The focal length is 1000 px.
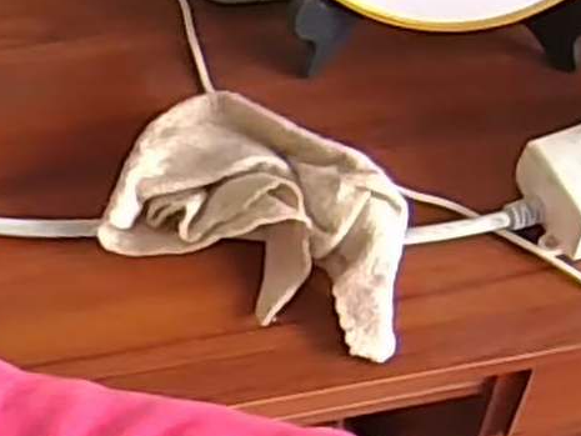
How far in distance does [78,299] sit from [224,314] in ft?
0.20

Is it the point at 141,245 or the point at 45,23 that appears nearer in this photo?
the point at 141,245

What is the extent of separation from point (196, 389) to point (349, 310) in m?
0.07

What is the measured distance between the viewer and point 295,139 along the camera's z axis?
444 millimetres

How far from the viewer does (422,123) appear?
1.613ft

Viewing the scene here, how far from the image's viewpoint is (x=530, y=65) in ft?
1.73

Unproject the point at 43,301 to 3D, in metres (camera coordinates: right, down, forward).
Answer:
(-0.102, 0.035, 0.425)

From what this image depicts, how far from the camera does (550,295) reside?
0.43m

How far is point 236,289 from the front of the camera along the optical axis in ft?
1.41

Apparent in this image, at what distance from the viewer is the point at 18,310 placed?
1.384 ft

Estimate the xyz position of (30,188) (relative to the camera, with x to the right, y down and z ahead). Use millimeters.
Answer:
(-115, -13, 460)

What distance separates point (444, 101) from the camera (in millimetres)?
502

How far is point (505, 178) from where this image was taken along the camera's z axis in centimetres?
46.6

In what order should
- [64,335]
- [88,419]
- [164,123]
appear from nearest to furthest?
1. [88,419]
2. [64,335]
3. [164,123]

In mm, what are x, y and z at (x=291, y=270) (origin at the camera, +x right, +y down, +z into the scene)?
(1, 22, 424)

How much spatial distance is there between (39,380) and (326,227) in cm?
15.5

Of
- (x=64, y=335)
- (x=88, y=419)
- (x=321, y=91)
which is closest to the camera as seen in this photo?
(x=88, y=419)

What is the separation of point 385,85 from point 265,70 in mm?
61

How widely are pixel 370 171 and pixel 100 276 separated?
12.3 cm

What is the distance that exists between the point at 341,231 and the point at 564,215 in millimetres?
101

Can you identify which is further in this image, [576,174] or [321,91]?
[321,91]

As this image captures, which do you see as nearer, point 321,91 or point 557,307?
point 557,307

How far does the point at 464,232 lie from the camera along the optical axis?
43.8cm
